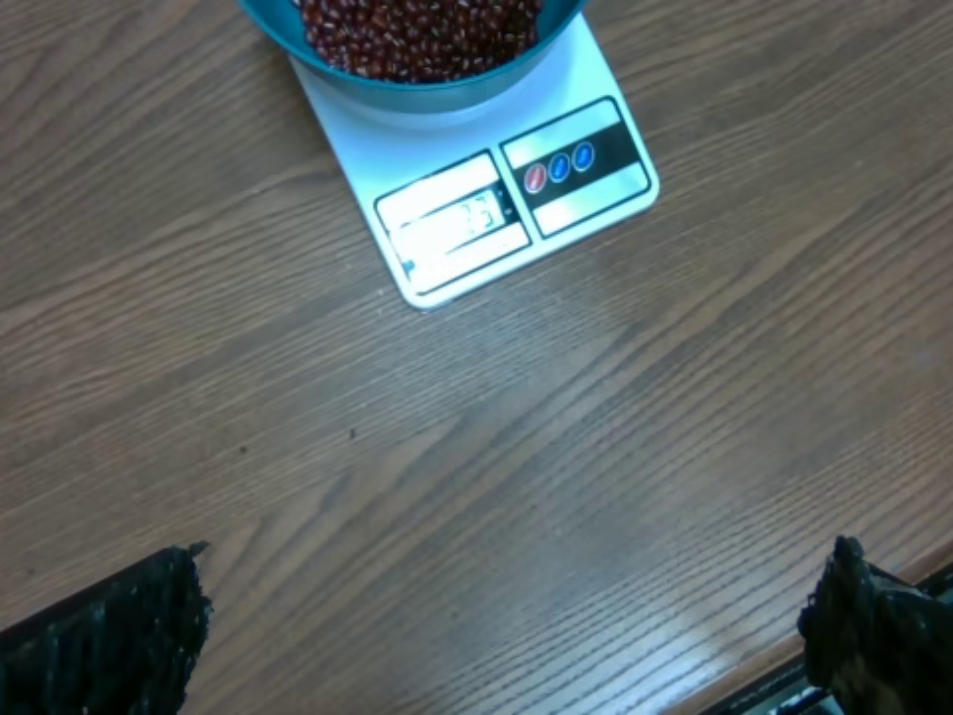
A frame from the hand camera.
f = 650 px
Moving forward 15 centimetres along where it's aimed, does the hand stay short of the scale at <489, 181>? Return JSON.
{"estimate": true}
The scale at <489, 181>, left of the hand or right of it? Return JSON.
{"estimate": "left"}
